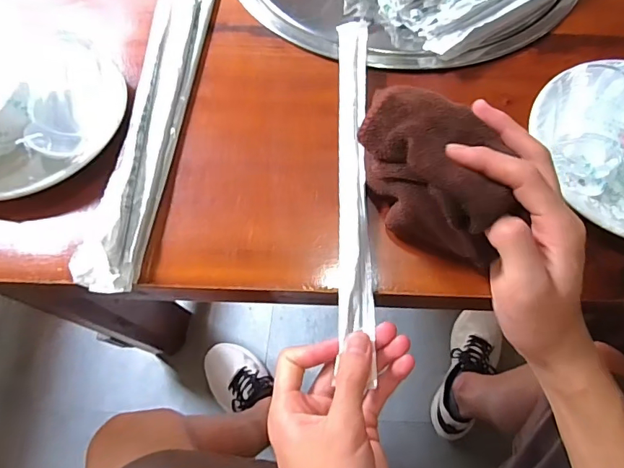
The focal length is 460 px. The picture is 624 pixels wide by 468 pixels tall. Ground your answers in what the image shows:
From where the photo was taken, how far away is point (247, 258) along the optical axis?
0.349 meters

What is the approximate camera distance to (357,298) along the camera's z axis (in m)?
0.318

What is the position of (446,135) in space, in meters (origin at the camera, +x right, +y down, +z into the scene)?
(0.080, -0.059, 0.263)

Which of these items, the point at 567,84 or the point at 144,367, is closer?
the point at 567,84

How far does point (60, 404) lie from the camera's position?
3.442ft

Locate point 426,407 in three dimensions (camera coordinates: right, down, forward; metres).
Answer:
(0.231, 0.341, 0.930)

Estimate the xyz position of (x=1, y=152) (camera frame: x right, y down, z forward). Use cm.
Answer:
(-21.7, -6.1, 35.9)

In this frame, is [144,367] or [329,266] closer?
[329,266]

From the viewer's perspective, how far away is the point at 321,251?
34.2 cm

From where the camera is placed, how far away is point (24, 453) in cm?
102.7

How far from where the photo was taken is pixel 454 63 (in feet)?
1.284

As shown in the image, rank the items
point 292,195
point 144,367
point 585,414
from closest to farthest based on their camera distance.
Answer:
point 585,414 < point 292,195 < point 144,367

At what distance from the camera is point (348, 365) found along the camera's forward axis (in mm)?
294

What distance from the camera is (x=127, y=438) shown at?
1.787 feet

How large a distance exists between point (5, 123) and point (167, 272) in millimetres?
156

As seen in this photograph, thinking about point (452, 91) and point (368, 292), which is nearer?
point (368, 292)

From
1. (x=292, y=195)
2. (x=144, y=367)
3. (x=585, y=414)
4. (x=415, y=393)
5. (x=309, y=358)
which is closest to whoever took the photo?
(x=585, y=414)

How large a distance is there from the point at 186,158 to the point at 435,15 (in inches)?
9.83

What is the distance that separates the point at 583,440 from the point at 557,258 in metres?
0.112

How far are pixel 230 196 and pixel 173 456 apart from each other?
32.5 cm

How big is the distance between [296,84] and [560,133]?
22.3 centimetres

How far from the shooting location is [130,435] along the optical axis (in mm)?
548

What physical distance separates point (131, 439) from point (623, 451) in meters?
0.474
